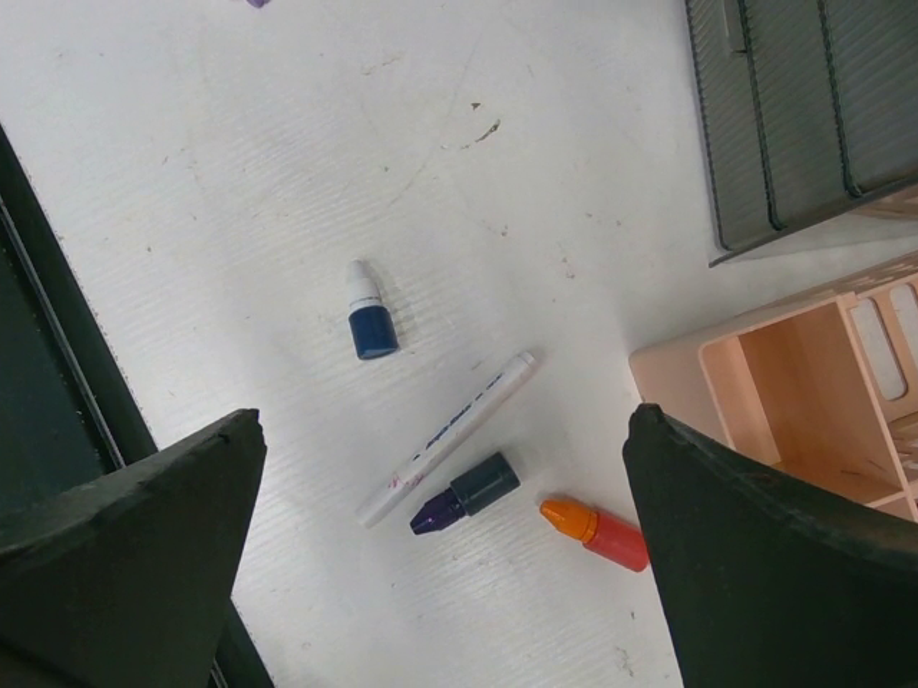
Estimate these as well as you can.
Suppose the lens faces south horizontally: is the peach file rack located at <772, 379> more to the west or east of the image centre? west
With sorted(objs, key=lambda o: o.x), would the peach file rack located at <772, 379> appear after or before a detection at the image's centre column? after
